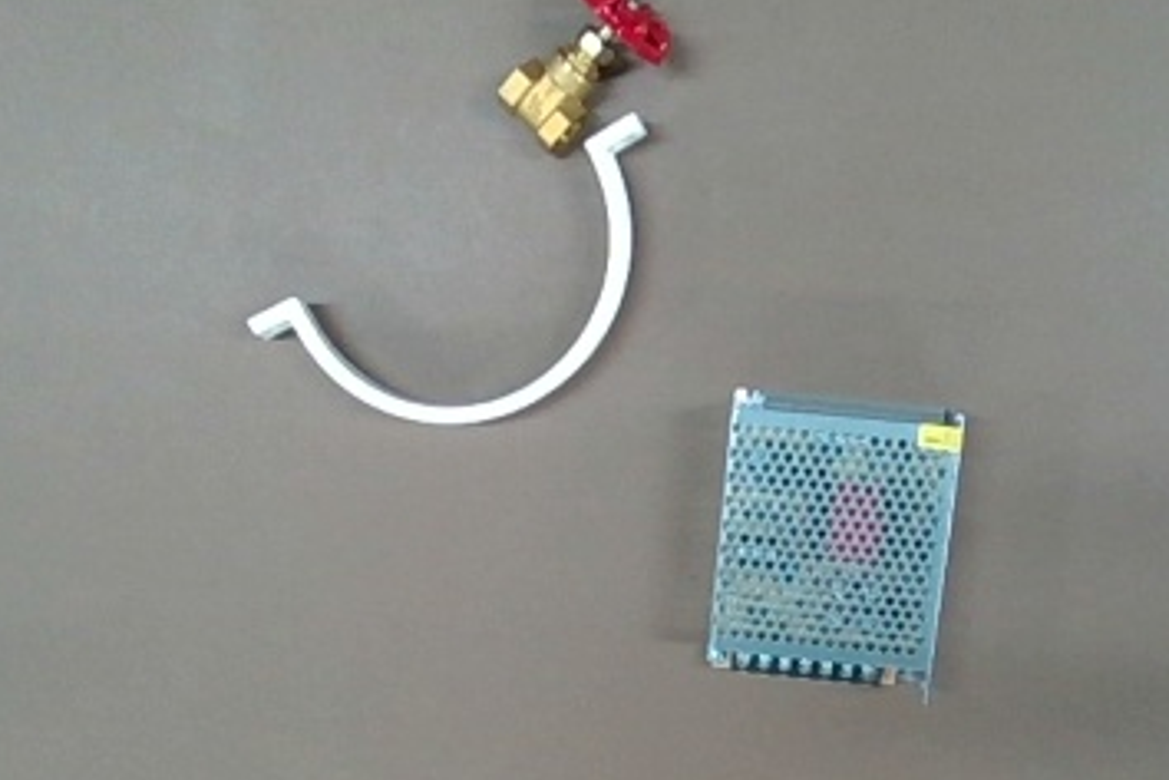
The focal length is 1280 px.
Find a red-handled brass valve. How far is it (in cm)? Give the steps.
Location: (549, 90)
Opposite edges: (520, 116), (635, 2)
Size in pixels = √((635 - 520)² + (116 - 2)²) = 162 px
True size ≈ 6.9 cm
Distance = focal length × true size / size in pixels = 1280 × 6.9 / 162 = 54.5 cm
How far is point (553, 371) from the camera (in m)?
0.572
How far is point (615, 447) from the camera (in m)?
0.599
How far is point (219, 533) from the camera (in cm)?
61.9
